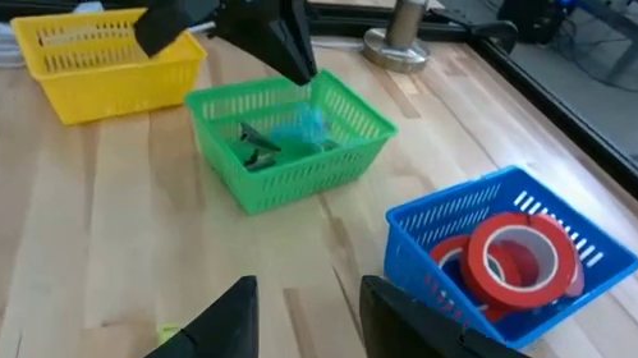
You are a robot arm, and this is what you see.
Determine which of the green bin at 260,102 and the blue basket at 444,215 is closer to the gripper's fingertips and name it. the blue basket
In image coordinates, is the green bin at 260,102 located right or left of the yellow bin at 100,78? right
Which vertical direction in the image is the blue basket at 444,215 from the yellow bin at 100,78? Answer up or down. down
